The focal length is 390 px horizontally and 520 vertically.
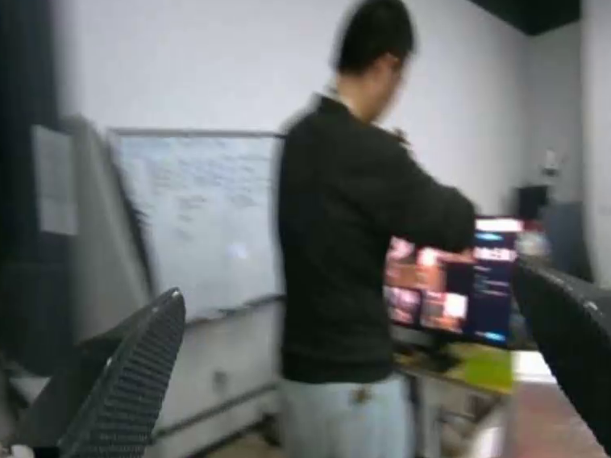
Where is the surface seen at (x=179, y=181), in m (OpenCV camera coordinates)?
(-0.759, -0.214, 2.390)

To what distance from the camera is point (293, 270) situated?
1020mm

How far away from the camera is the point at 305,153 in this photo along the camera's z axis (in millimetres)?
983

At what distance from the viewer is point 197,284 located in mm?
2484

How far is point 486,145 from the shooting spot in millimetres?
4470

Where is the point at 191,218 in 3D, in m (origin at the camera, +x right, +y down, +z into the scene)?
(-0.704, -0.048, 2.447)

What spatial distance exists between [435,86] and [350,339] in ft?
11.423

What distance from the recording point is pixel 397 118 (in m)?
3.614

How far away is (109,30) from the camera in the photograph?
219.4 centimetres

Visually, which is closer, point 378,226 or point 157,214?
point 378,226

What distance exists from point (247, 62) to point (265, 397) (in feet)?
5.965

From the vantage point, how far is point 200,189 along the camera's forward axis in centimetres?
247.8

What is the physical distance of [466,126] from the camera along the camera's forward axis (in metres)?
4.275

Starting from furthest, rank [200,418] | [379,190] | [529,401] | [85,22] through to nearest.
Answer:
[200,418], [85,22], [379,190], [529,401]

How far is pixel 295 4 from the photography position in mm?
2916

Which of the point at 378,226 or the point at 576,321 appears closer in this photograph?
the point at 576,321

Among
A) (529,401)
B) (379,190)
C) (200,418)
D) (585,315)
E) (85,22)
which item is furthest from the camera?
(200,418)

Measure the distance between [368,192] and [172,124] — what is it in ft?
5.759

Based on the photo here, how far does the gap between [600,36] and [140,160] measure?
479.2cm

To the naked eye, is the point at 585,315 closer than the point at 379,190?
Yes

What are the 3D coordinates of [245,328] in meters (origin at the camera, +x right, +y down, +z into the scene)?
(-0.439, 0.549, 2.871)

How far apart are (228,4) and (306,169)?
1.959 metres

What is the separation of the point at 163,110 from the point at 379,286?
5.846 feet
